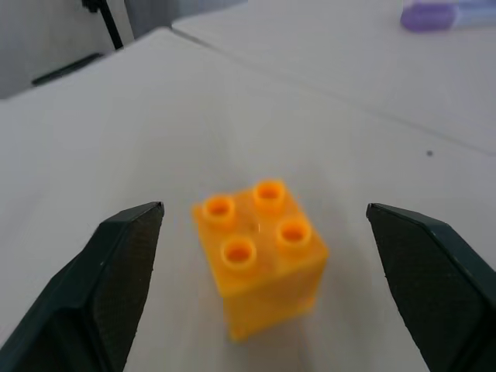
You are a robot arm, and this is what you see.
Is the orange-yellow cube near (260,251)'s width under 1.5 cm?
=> No.
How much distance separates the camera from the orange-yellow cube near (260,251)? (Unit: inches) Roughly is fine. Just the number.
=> 4
